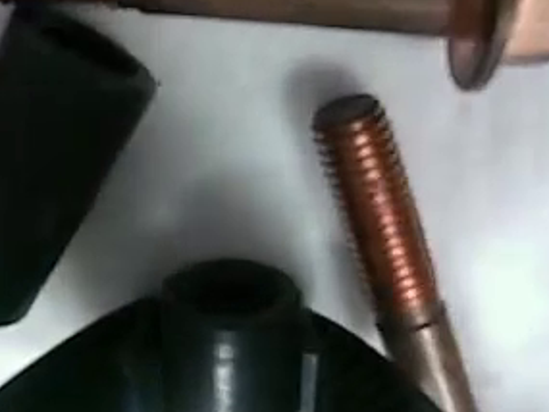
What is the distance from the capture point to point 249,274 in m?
0.119

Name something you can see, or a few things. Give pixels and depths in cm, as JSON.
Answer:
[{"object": "loose black sleeve", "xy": [24, 170], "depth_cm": 9.9}]

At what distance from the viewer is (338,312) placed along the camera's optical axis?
0.123m

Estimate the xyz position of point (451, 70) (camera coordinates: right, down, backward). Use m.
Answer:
(0.021, -0.016, -0.103)

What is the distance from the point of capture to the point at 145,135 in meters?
0.110

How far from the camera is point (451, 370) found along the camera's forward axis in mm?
120

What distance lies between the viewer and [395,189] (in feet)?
0.359

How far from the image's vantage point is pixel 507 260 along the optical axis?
12.0 centimetres

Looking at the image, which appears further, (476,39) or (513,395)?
(513,395)

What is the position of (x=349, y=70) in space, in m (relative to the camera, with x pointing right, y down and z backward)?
(0.009, -0.017, -0.108)

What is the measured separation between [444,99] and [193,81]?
0.031 meters

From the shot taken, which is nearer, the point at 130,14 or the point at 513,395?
the point at 130,14

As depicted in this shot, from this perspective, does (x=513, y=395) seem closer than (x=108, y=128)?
No

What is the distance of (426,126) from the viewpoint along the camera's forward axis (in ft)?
0.366

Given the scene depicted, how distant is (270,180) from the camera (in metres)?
0.114
